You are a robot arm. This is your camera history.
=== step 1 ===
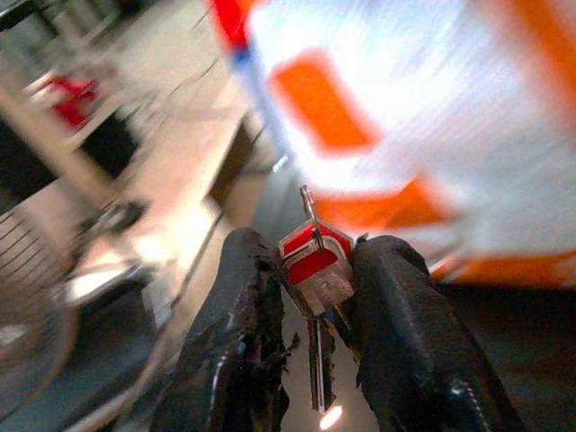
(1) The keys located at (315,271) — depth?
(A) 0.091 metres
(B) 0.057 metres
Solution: A
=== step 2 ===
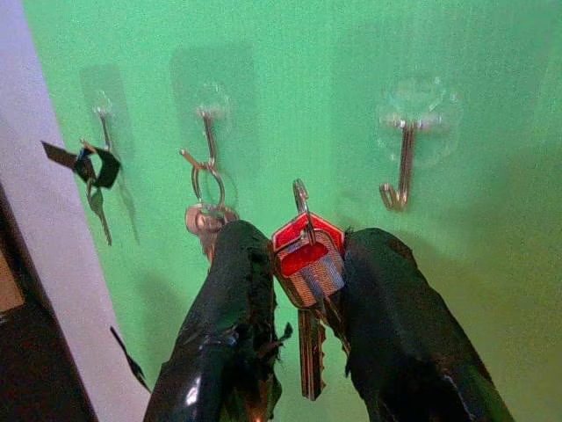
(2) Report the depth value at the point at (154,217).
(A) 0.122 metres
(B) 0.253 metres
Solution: B
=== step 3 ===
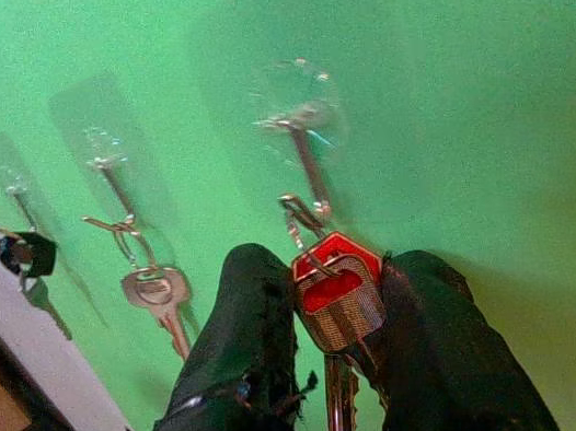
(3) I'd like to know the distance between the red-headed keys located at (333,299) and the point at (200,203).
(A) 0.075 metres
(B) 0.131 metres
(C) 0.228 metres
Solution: A
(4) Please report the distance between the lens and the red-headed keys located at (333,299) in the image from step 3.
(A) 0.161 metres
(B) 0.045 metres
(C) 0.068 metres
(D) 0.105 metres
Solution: D
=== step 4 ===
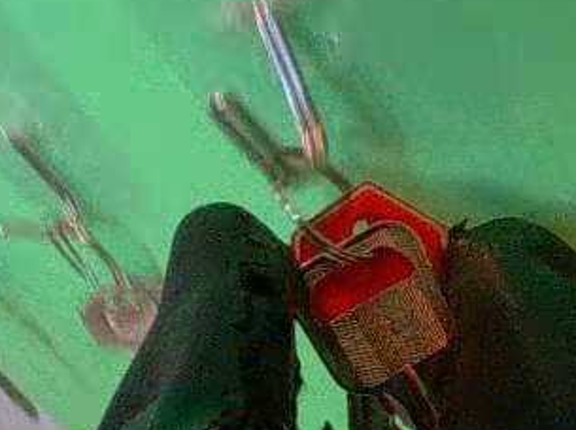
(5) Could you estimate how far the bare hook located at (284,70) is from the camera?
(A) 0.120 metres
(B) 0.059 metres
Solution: A
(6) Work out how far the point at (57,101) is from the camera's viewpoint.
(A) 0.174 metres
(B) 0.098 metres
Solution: A
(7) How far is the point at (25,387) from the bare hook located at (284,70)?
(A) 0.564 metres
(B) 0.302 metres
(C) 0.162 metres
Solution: B
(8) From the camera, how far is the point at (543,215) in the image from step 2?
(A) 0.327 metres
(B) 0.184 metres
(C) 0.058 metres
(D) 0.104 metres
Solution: D
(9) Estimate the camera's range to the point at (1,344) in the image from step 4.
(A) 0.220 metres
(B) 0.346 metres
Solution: B
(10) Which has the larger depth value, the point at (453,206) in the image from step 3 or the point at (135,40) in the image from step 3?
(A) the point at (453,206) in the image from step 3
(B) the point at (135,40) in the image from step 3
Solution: B
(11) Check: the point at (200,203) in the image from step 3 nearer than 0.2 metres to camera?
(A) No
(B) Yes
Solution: B
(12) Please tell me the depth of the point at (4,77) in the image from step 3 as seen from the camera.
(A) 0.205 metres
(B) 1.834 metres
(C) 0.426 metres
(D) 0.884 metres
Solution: A
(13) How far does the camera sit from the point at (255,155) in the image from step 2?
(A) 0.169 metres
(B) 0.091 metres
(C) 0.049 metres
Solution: A
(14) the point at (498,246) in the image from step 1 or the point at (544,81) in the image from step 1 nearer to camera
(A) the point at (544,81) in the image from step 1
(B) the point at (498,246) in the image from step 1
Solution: A
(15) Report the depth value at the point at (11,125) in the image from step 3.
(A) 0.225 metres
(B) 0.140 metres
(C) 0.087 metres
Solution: A
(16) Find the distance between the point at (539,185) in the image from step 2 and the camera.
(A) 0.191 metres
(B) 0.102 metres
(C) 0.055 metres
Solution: B
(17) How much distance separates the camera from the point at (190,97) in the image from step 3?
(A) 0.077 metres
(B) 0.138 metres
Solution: B
